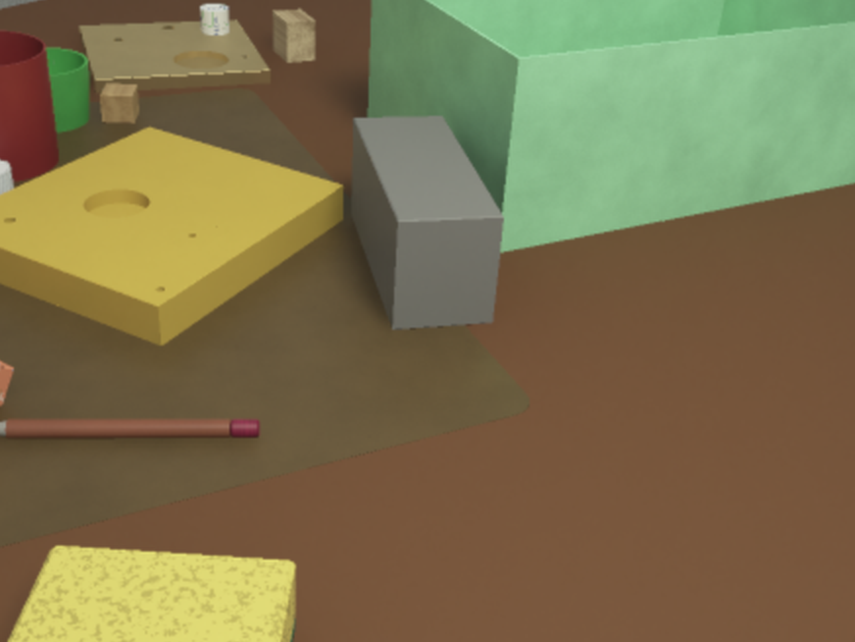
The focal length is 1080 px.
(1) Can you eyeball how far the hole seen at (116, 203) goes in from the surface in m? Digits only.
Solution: 0.01
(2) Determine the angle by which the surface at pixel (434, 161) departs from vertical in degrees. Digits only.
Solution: 90
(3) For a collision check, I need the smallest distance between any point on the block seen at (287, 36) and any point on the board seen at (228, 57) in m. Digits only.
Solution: 0.02
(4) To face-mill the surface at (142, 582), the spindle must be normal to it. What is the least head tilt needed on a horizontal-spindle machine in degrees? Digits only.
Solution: 90
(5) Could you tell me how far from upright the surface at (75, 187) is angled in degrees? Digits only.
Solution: 90
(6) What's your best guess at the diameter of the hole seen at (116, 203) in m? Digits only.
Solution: 0.04
